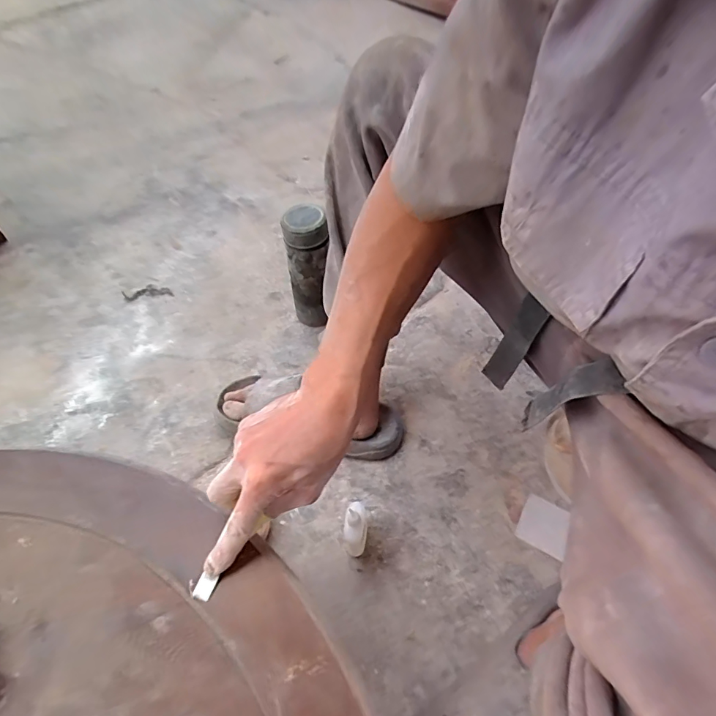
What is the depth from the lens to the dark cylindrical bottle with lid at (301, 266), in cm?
72.9
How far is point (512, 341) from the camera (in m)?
0.436
